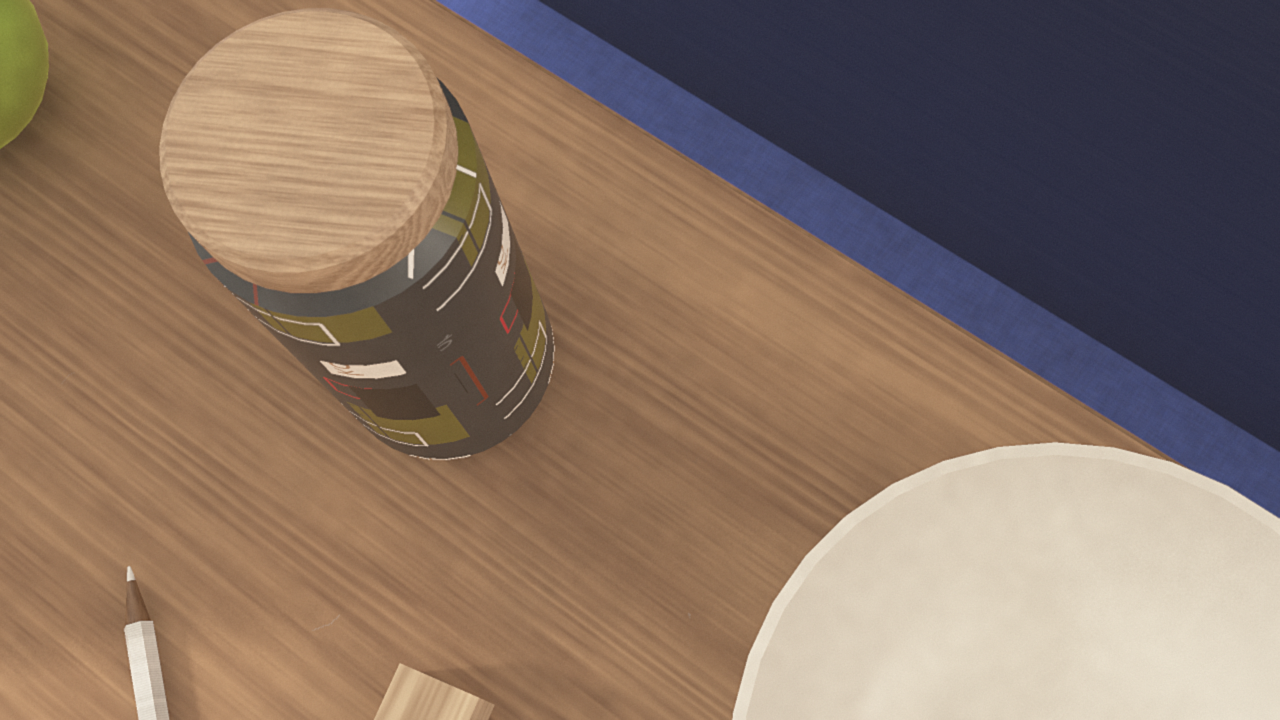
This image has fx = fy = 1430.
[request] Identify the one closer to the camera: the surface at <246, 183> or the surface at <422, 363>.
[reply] The surface at <246, 183>.
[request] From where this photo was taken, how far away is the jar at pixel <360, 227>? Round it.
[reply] 11 inches.
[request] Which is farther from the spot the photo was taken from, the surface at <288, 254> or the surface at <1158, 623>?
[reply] The surface at <1158, 623>.
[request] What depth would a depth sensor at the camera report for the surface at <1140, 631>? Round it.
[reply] 14 inches.
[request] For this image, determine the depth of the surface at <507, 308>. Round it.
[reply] 13 inches.
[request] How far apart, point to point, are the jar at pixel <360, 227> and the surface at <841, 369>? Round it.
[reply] 7 inches.
